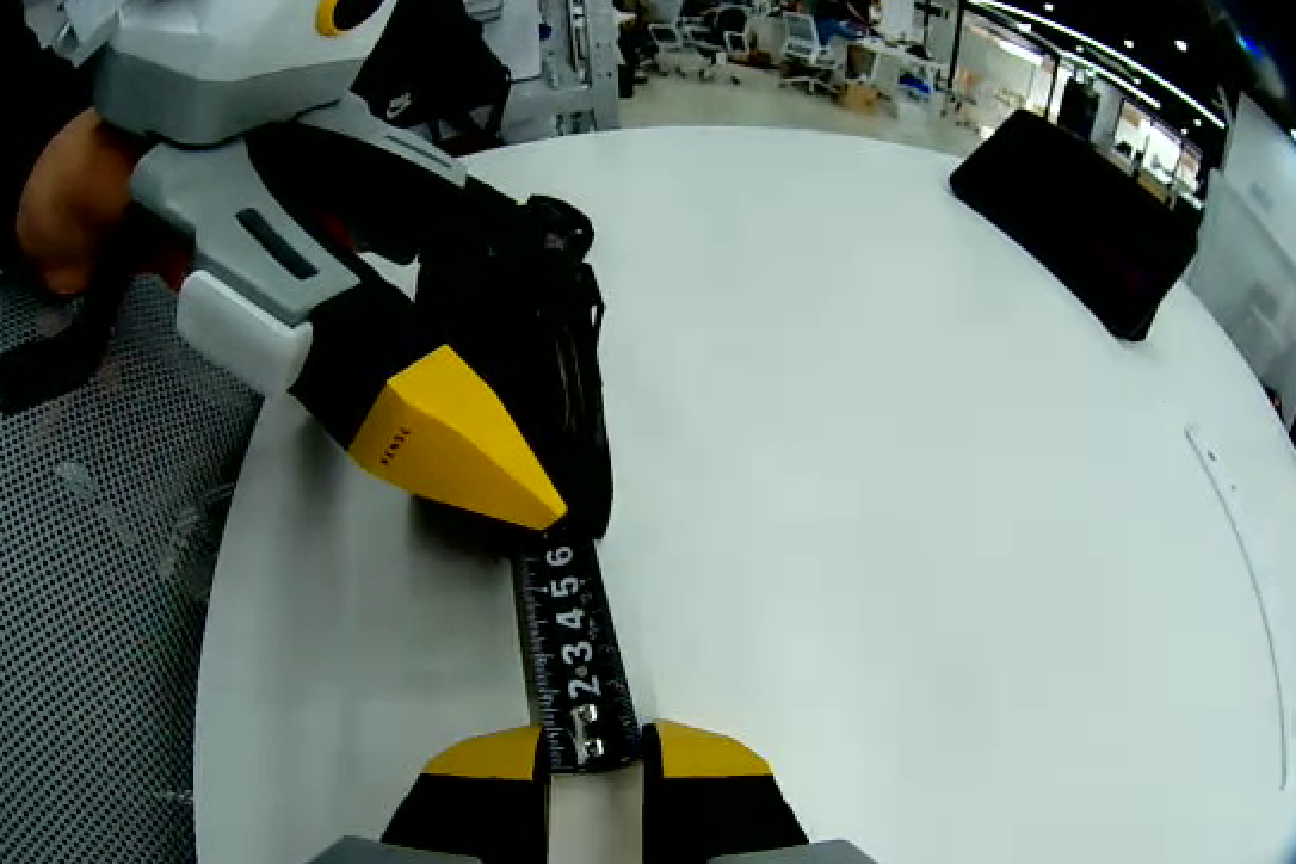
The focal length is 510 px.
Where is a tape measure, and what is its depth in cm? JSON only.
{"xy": [583, 702], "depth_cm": 11.0}
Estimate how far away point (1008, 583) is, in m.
0.13
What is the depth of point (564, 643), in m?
0.12
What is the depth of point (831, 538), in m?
0.15
